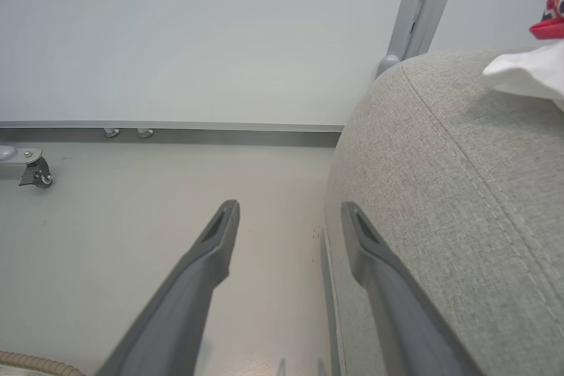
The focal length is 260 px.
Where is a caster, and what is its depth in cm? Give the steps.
Location: (37, 176)
Edge pixels: (35, 185), (38, 159)
Apparent span = √((38 − 35)² + (185 − 159)²) = 26 px
Actual span ≈ 5.6 cm
Distance = focal length × actual span ÷ apparent span = 260 × 5.6 ÷ 26 = 56.0 cm
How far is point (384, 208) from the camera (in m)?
0.181
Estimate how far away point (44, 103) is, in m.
0.566
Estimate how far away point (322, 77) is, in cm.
51.8
